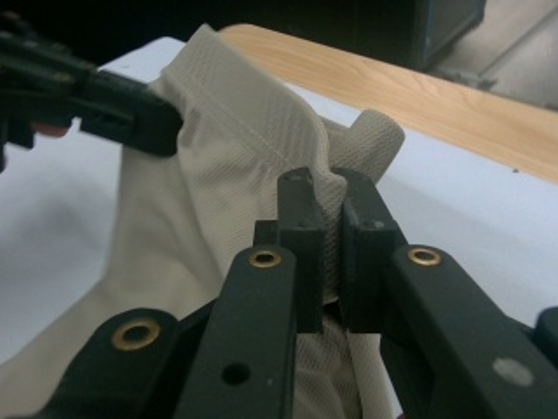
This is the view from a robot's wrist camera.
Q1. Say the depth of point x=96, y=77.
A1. ~15.8cm

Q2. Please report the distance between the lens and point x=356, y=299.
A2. ~8.0cm

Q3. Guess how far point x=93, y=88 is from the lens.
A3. ~15.2cm

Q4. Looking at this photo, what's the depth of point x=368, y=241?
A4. ~7.7cm

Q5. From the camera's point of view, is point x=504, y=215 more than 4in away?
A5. yes

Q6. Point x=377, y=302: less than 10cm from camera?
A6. yes

